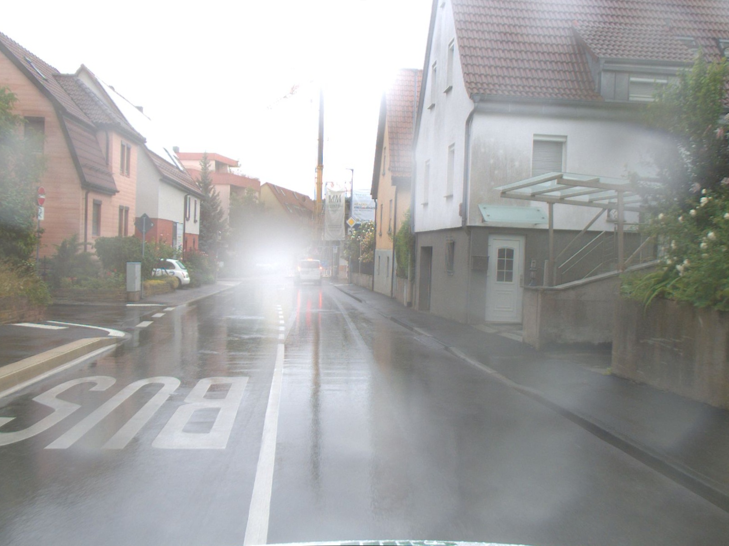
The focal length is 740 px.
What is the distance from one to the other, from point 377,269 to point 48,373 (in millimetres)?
28931

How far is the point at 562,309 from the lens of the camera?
12.8 metres

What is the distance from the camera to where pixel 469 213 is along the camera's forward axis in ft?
58.9

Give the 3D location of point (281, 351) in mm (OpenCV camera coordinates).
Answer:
(-1458, 1308, 12908)

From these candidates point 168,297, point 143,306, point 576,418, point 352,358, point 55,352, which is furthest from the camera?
point 352,358

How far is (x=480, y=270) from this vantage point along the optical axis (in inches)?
712

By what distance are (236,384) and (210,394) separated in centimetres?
84

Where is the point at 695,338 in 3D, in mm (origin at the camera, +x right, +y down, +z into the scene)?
(3546, 668, 7917)

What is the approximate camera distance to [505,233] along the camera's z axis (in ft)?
59.8

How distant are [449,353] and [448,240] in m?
7.99

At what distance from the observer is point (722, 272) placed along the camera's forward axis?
7.63 m

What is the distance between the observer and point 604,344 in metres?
12.9

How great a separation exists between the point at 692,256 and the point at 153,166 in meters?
37.6

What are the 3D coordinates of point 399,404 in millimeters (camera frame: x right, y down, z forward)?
(381, 1376, 8104)

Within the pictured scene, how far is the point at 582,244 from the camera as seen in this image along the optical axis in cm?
1824

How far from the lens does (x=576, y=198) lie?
54.9 ft

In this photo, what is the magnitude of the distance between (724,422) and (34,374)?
7.96 m

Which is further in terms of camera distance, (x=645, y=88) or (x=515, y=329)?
(x=645, y=88)

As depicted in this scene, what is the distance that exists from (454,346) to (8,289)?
938 cm

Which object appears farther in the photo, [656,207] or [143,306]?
[143,306]

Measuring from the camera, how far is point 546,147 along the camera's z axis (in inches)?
718

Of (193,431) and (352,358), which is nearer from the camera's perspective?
(193,431)

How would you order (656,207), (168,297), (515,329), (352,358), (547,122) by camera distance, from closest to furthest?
(656,207) → (515,329) → (547,122) → (168,297) → (352,358)
